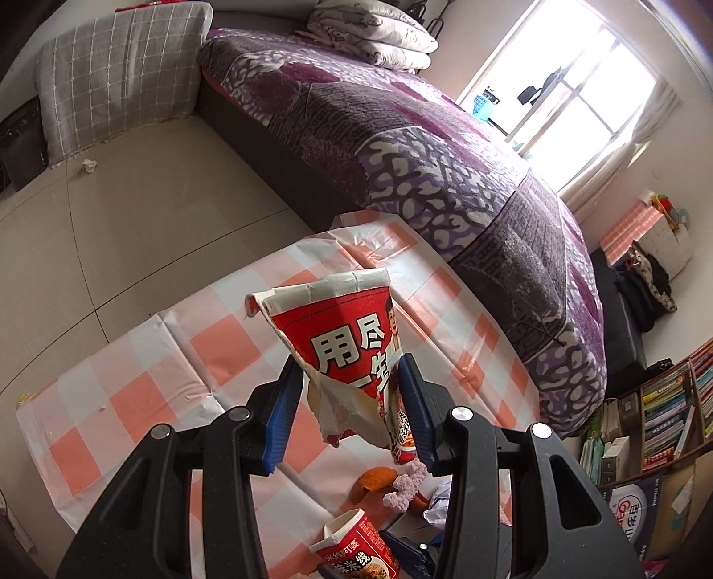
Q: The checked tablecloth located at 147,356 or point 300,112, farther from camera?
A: Comparing how far the checked tablecloth located at 147,356 and point 300,112 are from the camera, the farther is point 300,112.
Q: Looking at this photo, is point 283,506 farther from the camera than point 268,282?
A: no
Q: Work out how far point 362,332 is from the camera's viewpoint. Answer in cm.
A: From the lens, point 362,332 is about 10.1 centimeters away.
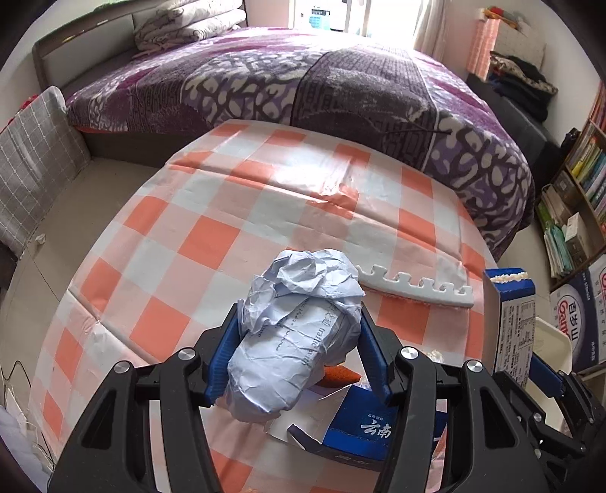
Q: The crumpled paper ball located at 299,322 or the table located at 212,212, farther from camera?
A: Comparing how far the crumpled paper ball located at 299,322 and the table located at 212,212 are from the camera, the farther is the table.
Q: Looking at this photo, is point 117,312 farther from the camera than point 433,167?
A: no
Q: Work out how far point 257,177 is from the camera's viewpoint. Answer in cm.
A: From the lens, point 257,177 is about 28.9 centimeters away.
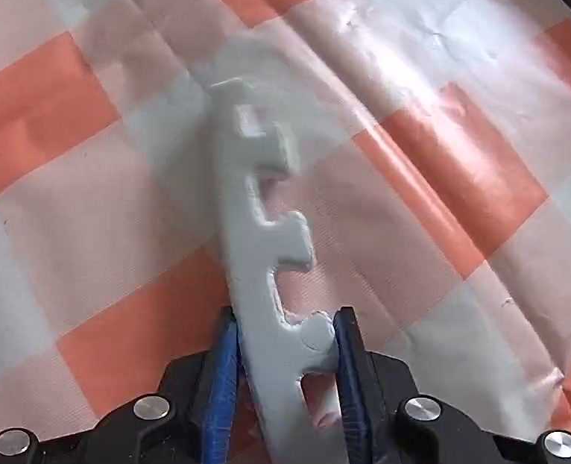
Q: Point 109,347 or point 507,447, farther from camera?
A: Comparing how far point 109,347 and point 507,447 are from the camera, the farther is point 109,347.
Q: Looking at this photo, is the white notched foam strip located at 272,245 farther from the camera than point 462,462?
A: yes
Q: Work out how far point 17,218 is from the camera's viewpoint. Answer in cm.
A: From the lens, point 17,218 is about 13.6 centimeters away.
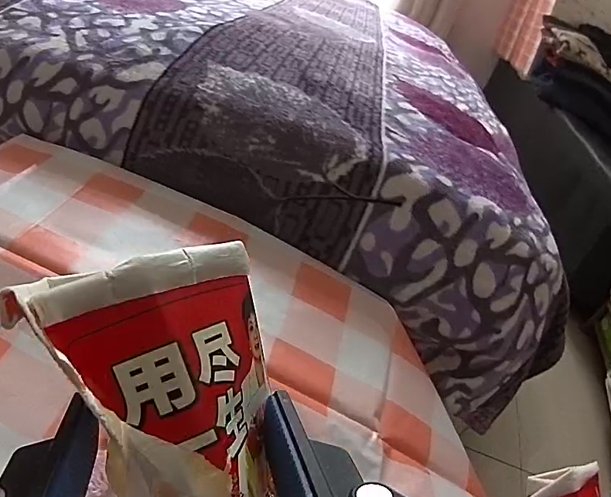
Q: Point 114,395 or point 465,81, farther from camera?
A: Comparing how far point 114,395 and point 465,81 are from the camera, the farther is point 465,81.
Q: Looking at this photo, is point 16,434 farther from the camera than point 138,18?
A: no
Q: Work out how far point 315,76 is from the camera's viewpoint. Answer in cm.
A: From the lens, point 315,76 is about 60.8 centimeters away.
